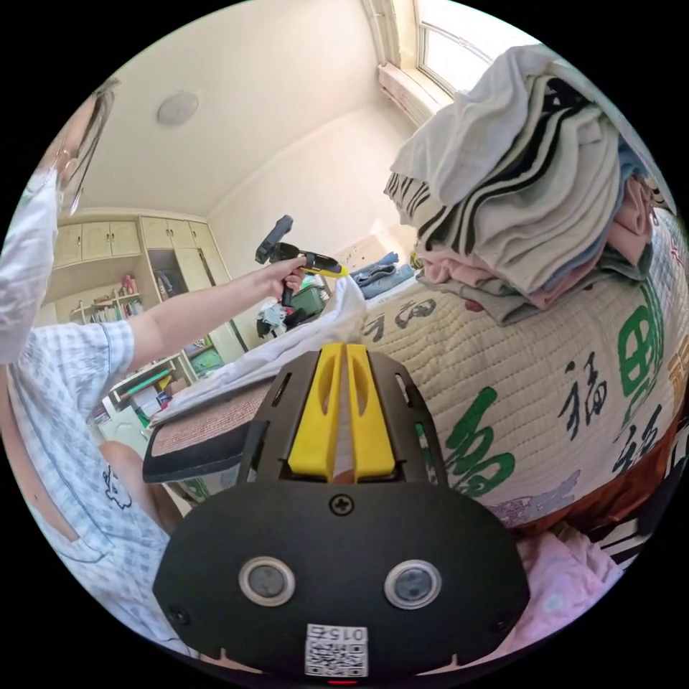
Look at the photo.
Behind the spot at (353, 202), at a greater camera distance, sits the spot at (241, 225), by 1.2 feet.
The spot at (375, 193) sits 7.2 feet from the camera.
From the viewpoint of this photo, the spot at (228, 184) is 7.5 feet away.
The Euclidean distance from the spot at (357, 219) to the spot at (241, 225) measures 6.2 feet.
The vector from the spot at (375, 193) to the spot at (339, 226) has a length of 2.2 feet.
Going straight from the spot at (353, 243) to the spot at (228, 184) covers 7.7 feet.
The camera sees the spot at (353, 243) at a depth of 8.2 feet.
